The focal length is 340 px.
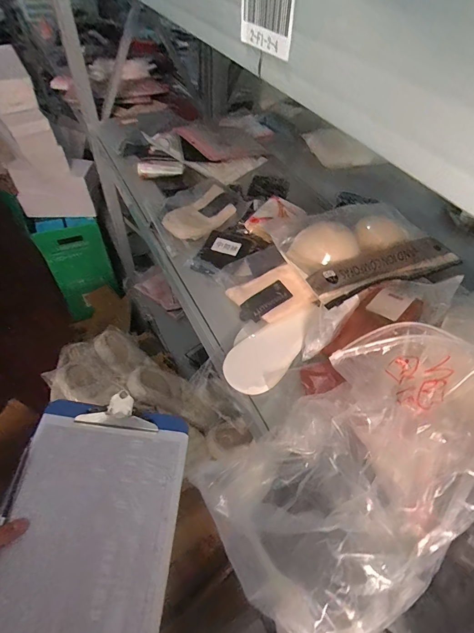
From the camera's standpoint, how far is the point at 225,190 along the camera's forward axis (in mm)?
706

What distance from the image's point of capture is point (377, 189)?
885mm

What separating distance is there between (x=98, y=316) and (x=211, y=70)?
1.198 m

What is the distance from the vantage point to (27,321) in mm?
1610

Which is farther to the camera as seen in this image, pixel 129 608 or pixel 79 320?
pixel 79 320

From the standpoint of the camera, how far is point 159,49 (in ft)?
3.421

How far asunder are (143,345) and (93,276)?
669 millimetres

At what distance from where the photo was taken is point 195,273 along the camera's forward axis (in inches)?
23.81

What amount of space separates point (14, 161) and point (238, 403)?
1259 mm

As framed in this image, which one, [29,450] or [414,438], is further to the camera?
[29,450]

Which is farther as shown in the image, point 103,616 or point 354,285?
point 354,285

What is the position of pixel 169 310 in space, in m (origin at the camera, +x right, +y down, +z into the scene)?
(-0.232, -0.020, 1.162)

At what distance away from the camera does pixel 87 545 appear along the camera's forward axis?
405mm

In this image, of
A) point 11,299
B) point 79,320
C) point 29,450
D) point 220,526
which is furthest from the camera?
point 79,320

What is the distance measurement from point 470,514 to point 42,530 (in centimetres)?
46.0

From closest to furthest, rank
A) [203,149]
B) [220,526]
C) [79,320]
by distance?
[220,526] < [203,149] < [79,320]

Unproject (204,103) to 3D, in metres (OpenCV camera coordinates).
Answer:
(-0.103, -0.672, 1.062)

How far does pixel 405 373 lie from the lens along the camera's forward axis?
36.7cm

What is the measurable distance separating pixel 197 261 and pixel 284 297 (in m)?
0.180

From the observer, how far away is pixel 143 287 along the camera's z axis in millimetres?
1212

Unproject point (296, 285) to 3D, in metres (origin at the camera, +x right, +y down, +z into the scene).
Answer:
(0.097, -0.050, 0.552)

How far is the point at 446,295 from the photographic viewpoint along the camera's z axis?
1.528 feet

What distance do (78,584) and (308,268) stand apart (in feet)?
1.742
